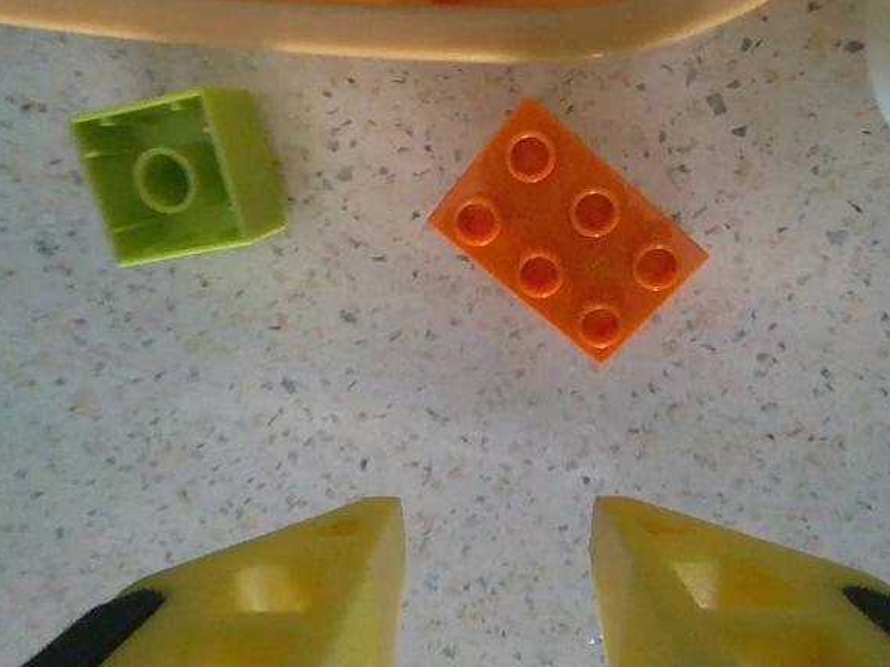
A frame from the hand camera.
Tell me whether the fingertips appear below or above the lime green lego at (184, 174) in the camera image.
below

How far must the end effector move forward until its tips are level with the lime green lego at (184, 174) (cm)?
about 6.1cm

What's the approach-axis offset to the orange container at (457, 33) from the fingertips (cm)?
about 1.1cm

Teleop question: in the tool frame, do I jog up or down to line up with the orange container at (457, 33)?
up

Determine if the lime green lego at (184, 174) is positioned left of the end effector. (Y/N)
Y

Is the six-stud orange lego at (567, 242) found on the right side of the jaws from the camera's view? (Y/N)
Y

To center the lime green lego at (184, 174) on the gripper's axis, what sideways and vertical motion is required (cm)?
6.7cm left, then 3.9cm up

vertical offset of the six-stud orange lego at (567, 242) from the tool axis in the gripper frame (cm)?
2.9cm up

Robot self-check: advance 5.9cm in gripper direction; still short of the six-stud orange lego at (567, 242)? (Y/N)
N

